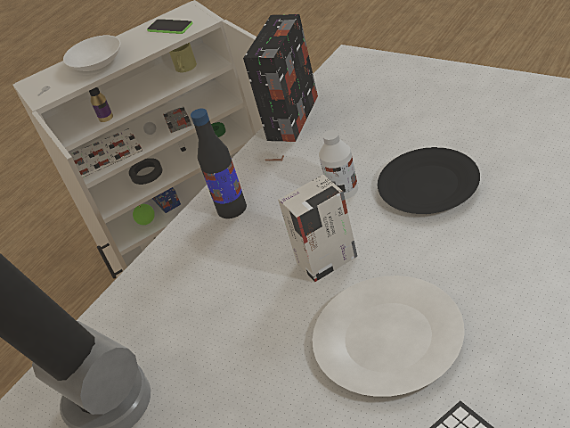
**Question:** Is the gap between the camera and the box near column 319, row 227 smaller than 2 ft?
**Answer:** no

**Question:** Compared with the bottle near column 338, row 163, is the plate near column 388, row 335 closer to the camera?
**Answer:** yes

**Question:** Check whether the distance from the camera to point column 46, row 93 is below 12 ft.
**Answer:** yes

**Question:** Please estimate how far point column 192, row 252 lies from point column 286, row 218.
**Answer:** 0.8 ft

**Question:** Which one's nearer, point column 102, row 137 or point column 286, row 218?
**Answer:** point column 286, row 218

**Question:** Depth check: which is nearer the camera, point column 410, row 305 or point column 192, row 252?
**Answer:** point column 410, row 305

